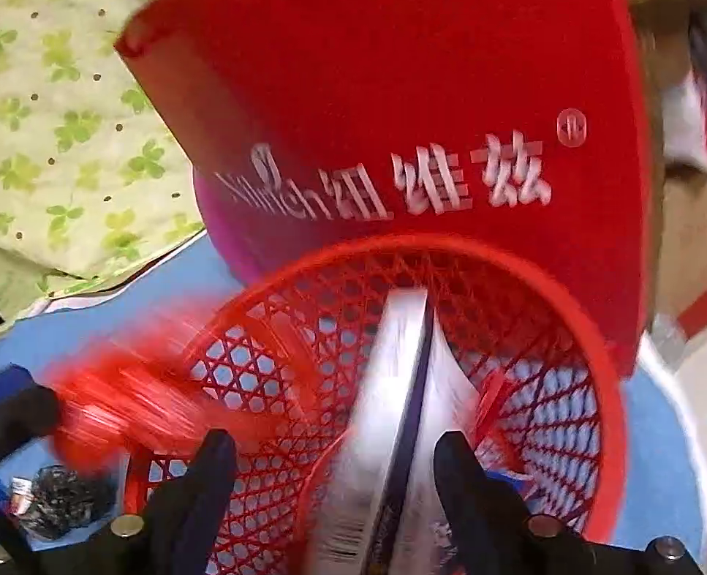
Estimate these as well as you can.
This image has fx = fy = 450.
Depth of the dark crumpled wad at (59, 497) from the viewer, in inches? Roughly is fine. 13 in
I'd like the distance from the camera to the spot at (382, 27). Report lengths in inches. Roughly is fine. 6 in
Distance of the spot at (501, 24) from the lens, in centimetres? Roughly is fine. 14 cm
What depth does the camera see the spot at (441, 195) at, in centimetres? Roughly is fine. 22 cm
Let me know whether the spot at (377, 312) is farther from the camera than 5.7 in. yes
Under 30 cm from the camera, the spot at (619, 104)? yes
